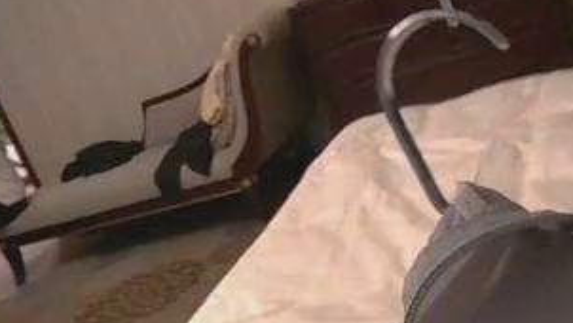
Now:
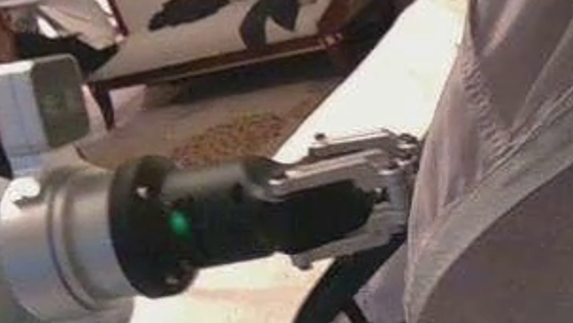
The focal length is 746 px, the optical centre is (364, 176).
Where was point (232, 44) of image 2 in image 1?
[147, 192]
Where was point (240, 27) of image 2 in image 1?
[154, 175]
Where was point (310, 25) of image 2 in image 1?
[225, 169]
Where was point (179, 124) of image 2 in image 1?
[94, 276]
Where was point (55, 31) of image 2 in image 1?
out of view
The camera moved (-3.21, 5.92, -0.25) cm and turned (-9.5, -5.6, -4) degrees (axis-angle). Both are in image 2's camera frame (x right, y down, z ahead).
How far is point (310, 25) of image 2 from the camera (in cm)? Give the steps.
In image 1: (225, 169)
Lens distortion: small
Corrected for the turn = (225, 169) rotated by (9.5, 5.6, 4) degrees = (303, 38)
Disparity in y = 38 - 25 = 13 px
Pixels from centre = 38 - 176 = -138 px
Depth = (focal length * move down - pixels from centre * move ahead) / disparity = (746 * 5.92 - (-138) * (-0.25)) / 13 = (4416.32 - 34.5) / 13 = 4381.82 / 13 = 337.1 cm
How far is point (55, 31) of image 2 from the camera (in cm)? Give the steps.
In image 1: out of view, so can't triangulate
Depth ~ 372.2 cm
